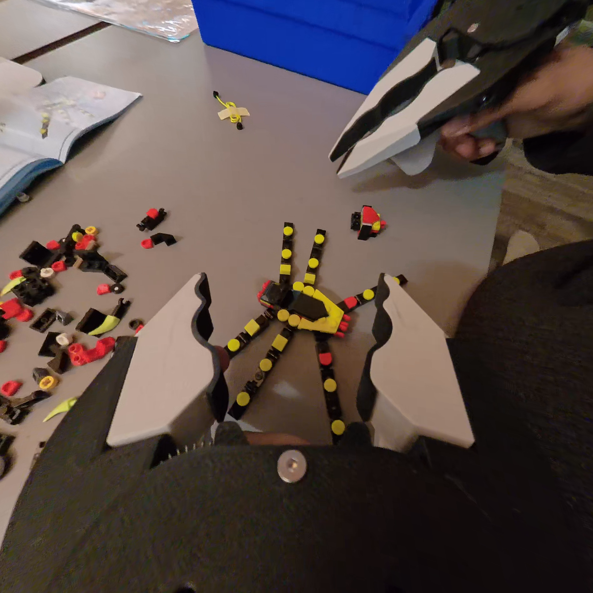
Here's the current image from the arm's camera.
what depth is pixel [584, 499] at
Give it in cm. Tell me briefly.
It's roughly 11.6 cm from the lens.
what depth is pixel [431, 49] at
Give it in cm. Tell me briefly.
It's roughly 17.8 cm from the lens.
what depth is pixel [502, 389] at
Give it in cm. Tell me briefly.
It's roughly 16.1 cm from the lens.
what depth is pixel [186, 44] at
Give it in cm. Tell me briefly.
It's roughly 35.7 cm from the lens.
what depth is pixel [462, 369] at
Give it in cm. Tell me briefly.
It's roughly 7.6 cm from the lens.
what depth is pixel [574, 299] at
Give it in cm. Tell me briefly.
It's roughly 18.0 cm from the lens.
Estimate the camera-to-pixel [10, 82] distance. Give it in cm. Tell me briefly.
It's roughly 28.5 cm from the lens.
